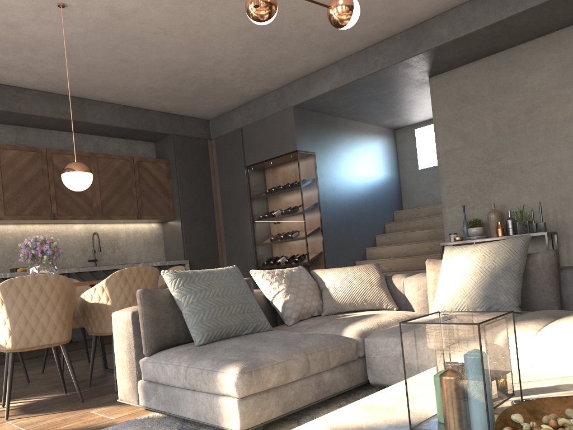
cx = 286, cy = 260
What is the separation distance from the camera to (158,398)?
2.49m

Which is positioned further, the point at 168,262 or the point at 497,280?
the point at 168,262

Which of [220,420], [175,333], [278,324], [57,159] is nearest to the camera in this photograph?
[220,420]

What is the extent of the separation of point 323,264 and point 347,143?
1866 millimetres

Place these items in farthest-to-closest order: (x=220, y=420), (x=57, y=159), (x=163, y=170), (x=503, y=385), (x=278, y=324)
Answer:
(x=163, y=170)
(x=57, y=159)
(x=278, y=324)
(x=220, y=420)
(x=503, y=385)

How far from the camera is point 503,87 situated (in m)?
5.19

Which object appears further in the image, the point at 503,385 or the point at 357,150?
the point at 357,150

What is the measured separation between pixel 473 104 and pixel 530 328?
3974 millimetres

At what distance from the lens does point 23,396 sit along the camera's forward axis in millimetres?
3499

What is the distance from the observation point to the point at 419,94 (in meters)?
6.33

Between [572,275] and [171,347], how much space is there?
221 cm

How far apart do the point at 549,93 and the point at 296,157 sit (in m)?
2.88

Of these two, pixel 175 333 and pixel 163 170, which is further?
pixel 163 170

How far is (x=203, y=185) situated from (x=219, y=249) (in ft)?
3.18

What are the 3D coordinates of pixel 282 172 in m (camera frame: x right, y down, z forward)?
(-0.06, -1.16, 6.53)

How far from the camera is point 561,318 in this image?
228cm

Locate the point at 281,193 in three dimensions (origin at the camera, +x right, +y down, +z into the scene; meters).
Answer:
(-0.07, -0.89, 6.56)

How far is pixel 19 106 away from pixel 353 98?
12.9 ft

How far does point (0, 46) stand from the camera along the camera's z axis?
15.2 ft

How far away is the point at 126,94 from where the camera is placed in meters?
6.17

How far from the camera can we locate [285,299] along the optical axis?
321cm

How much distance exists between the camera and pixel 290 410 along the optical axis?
225 cm

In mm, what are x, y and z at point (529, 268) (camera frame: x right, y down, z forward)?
(1348, 45, 2746)
